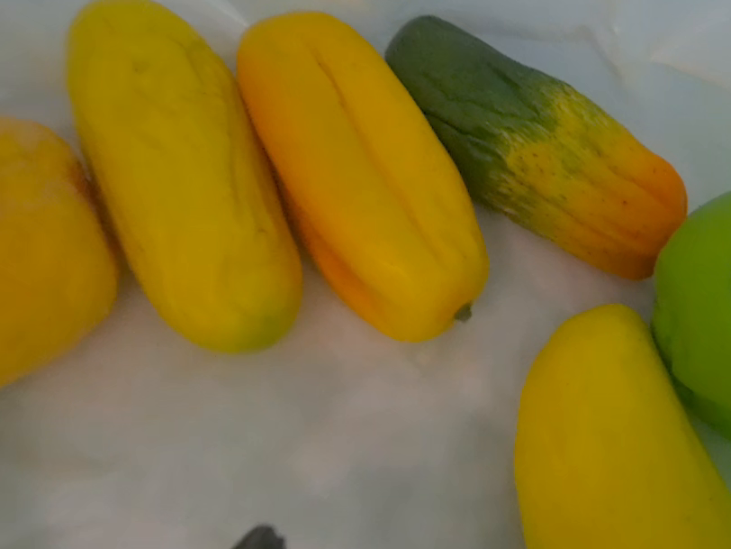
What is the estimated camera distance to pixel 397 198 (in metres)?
0.182

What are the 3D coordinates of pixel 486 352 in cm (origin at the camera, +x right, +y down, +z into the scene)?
(4.2, 2.5, 20.4)

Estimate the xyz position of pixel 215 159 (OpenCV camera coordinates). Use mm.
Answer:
(-40, -32, 186)

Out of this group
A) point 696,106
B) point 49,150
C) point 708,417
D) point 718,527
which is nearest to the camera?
point 718,527

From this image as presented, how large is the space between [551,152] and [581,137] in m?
0.012

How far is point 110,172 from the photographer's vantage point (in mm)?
187

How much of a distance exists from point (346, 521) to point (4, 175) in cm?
12.2

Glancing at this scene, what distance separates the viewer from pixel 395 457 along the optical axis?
19.3 centimetres

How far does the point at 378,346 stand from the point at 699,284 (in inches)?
4.08

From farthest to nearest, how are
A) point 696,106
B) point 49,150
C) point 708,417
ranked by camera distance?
point 696,106
point 49,150
point 708,417

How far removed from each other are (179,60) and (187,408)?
0.097 metres

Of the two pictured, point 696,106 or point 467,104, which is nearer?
point 467,104

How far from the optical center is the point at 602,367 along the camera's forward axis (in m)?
0.158

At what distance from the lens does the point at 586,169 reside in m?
0.186

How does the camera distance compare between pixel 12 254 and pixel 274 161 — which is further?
pixel 274 161

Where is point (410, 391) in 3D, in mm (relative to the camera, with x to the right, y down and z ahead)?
(17, 35, 201)

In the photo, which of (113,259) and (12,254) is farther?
(113,259)

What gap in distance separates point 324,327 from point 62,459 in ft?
0.249

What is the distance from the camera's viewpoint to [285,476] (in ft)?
0.637

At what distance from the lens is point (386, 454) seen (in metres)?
0.194

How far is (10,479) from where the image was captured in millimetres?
199

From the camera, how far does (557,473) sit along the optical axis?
0.153 metres

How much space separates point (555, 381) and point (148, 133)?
130 mm
